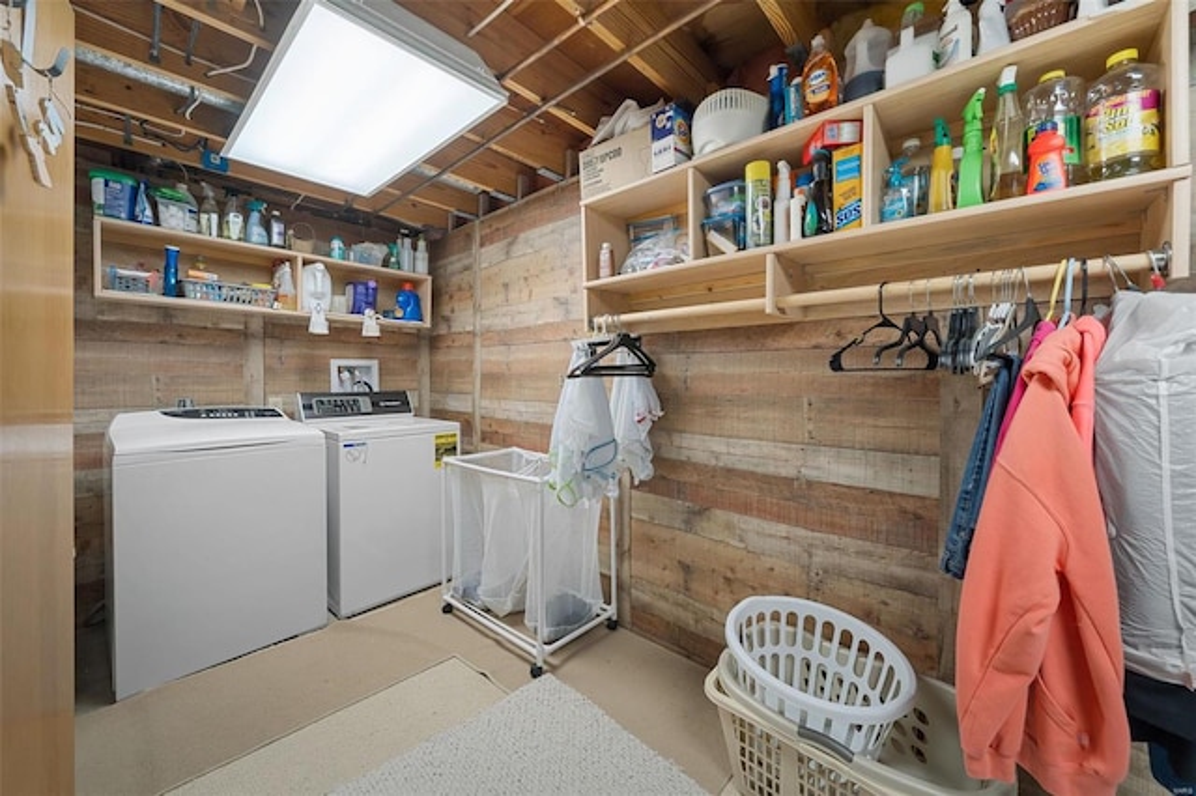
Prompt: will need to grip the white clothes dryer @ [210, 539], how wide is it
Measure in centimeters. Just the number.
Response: 80.9

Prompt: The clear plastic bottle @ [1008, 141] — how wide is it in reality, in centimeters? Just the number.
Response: 7.3

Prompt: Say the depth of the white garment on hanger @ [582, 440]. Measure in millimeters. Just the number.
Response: 1777

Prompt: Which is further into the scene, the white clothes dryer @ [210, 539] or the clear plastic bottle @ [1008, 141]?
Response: white clothes dryer

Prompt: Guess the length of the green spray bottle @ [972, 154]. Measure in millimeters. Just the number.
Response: 259

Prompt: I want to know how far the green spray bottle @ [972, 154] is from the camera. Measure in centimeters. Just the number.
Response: 117.1

